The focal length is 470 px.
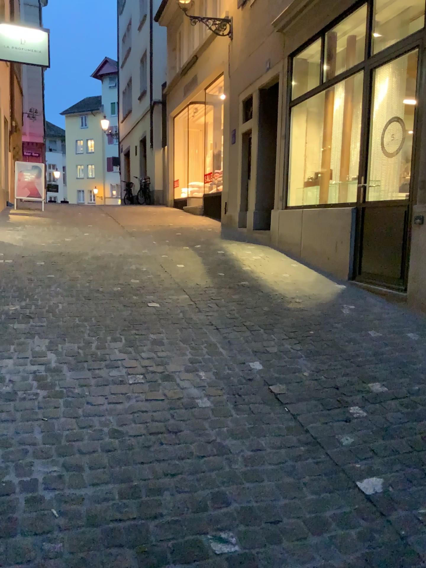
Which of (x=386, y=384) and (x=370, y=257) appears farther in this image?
(x=370, y=257)

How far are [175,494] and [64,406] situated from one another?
87 cm

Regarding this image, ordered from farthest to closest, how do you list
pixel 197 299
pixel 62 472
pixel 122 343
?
pixel 197 299 → pixel 122 343 → pixel 62 472

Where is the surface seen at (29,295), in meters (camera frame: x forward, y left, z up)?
(4.28, 1.67, -0.16)

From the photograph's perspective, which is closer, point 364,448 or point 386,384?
point 364,448

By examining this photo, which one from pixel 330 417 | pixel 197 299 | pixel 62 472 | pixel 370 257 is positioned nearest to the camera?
pixel 62 472

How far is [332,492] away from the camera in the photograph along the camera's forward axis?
6.38 ft

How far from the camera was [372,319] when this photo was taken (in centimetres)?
406

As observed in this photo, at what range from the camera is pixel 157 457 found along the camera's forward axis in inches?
81.1

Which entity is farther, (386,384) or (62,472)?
(386,384)

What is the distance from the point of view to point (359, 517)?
5.97 ft

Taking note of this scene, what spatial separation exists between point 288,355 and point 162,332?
96 centimetres

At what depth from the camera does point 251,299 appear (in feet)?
15.0

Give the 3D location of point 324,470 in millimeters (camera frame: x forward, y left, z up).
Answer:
(2086, -497, -856)

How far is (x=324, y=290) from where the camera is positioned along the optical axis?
4934 mm

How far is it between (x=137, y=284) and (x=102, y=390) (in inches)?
94.0

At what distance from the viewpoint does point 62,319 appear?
3670mm

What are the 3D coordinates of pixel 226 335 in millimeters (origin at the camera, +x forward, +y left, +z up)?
(3623, -110, -442)

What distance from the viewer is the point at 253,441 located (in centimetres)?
226

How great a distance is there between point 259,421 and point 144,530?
3.11 feet

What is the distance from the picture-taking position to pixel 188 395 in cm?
266

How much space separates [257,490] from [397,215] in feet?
11.3

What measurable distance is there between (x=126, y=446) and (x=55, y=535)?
0.56 meters
